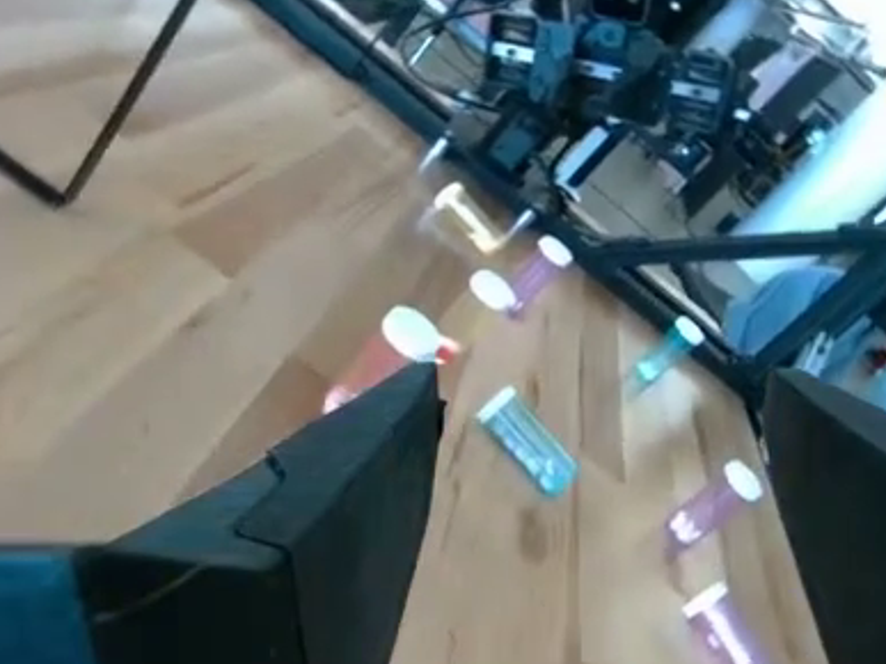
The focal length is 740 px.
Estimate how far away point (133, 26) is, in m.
0.476
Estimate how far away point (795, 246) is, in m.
0.740
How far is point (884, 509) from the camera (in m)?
0.077
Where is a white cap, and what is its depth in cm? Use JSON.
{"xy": [410, 333], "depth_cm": 32.1}
